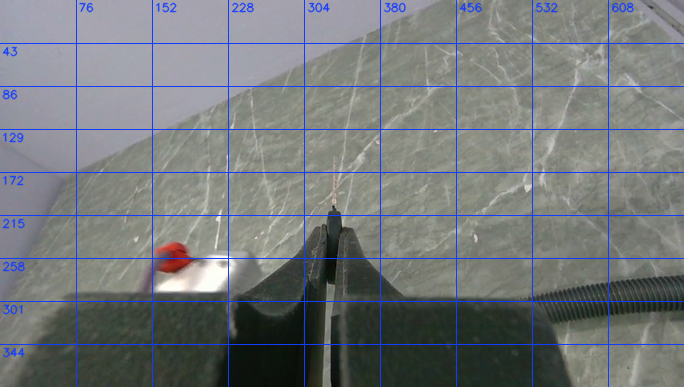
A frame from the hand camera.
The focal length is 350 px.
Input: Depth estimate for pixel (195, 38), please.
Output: 23.7 in
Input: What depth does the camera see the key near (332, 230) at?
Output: 5.3 in
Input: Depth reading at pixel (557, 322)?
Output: 10.7 in
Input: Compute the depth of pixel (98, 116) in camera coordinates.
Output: 28.2 in
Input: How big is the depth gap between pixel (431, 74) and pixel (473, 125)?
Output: 2.9 in
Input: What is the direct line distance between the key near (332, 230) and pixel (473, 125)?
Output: 13.4 in
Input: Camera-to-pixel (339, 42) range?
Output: 24.7 in
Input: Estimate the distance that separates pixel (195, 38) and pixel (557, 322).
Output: 25.8 in
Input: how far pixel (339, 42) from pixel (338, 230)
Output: 22.3 in
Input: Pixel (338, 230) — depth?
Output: 5.3 in
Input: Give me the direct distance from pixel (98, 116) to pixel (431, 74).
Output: 26.5 in
